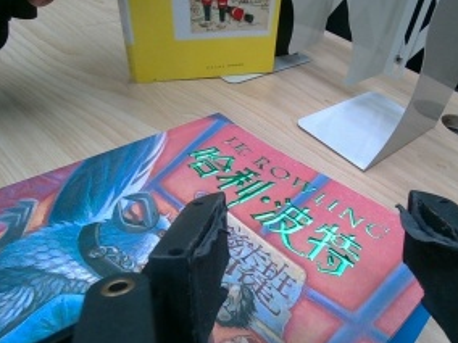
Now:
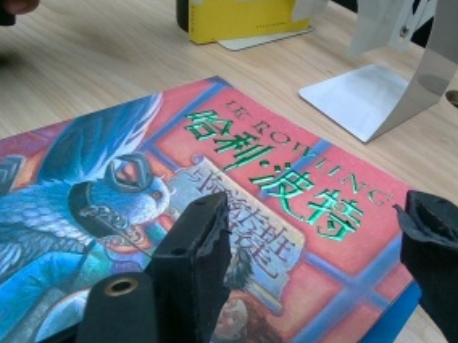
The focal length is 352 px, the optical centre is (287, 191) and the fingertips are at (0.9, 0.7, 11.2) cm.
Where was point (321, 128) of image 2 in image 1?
[320, 157]
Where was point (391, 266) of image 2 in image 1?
[389, 300]
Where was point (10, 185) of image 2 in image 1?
[23, 229]
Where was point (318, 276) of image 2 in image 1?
[319, 312]
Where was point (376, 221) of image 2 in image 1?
[374, 255]
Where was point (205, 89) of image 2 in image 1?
[207, 126]
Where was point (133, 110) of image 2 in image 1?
[138, 150]
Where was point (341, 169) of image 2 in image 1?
[339, 203]
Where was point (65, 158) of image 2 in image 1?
[75, 200]
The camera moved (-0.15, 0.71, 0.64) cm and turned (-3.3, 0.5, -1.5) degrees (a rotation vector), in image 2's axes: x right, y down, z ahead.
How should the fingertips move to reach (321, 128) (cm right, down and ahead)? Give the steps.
Same point in image 1: (320, 157)
Lens distortion: small
With the camera's turn undone = (320, 157) rotated by (3.3, -0.5, 1.5) degrees = (318, 137)
Disparity in y = 137 − 128 = 9 px, too small to triangulate
Estimated depth ≈ 29.4 cm
Right of the camera = (x − centre x) × depth / focal length = (321 − 287) × 29.4 / 352 = 2.8 cm
Down from the camera = (y − centre y) × depth / focal length = (128 − 191) × 29.4 / 352 = -5.3 cm
Offset = (right, down, depth) − fingertips = (2.8, -5.3, 29.4) − (0.9, 0.7, 11.2) = (1.9, -6.0, 18.2) cm
Between the fingers? no
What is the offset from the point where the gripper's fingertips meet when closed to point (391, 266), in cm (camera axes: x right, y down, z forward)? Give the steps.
Same point in image 1: (389, 300)
Lens distortion: small, but the shift is too small to rely on once the turn is undone
Estimated depth ≈ 13.3 cm
Right of the camera = (x − centre x) × depth / focal length = (391 − 287) × 13.3 / 352 = 3.9 cm
Down from the camera = (y − centre y) × depth / focal length = (266 − 191) × 13.3 / 352 = 2.8 cm
Offset = (right, down, depth) − fingertips = (3.9, 2.8, 13.3) − (0.9, 0.7, 11.2) = (3.0, 2.1, 2.1) cm
Between the fingers? no
